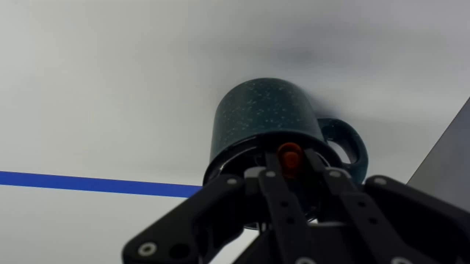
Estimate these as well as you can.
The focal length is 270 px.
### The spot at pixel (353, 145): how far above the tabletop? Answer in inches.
~2 in.

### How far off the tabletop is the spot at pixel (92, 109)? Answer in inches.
~0 in.

